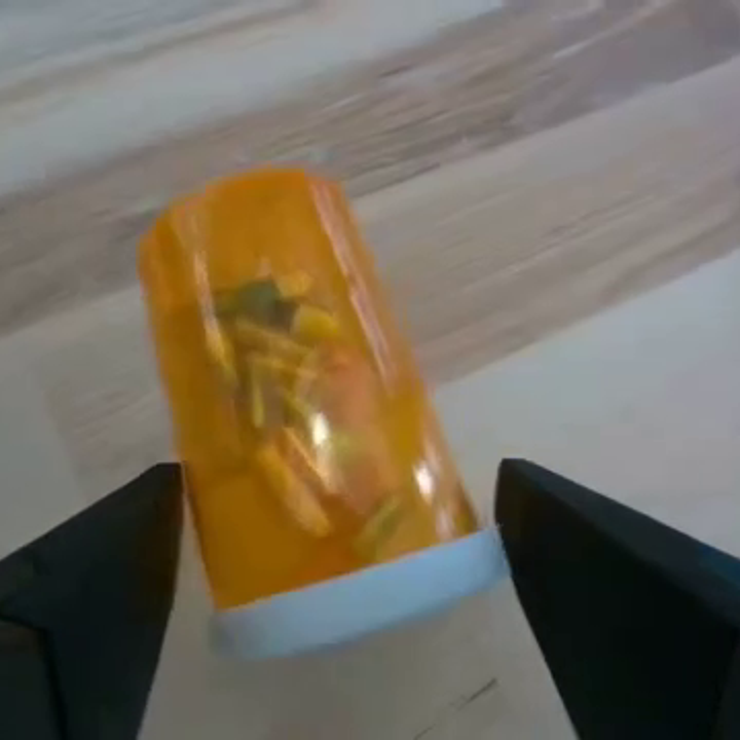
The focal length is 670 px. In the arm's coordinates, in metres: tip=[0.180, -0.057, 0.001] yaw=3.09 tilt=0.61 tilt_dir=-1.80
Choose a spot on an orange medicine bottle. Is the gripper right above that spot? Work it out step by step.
Orange medicine bottle: at (303, 412)
Spot straight below the gripper: (339, 492)
Offset right in the image: about -0.009 m
Offset up in the image: about 0.010 m
Image right, in the arm's axes = (cos(yaw), sin(yaw)) = (cos(3.09), sin(3.09)) = (-0.999, 0.052)
Image up, in the arm's axes = (-sin(yaw), cos(yaw)) = (-0.052, -0.999)
Move = offset right * image right + offset up * image up = -0.009 * (-0.999, 0.052) + 0.010 * (-0.052, -0.999) = (0.008, -0.010) m
Goal = tip + move = (0.180, -0.057) + (0.008, -0.010) = (0.188, -0.067) m
Length of the move = sqrt(0.008^2 + (-0.010)^2) = 0.013 m
Lined up (within 0.02 m)? 0.013 < 0.02, so yes
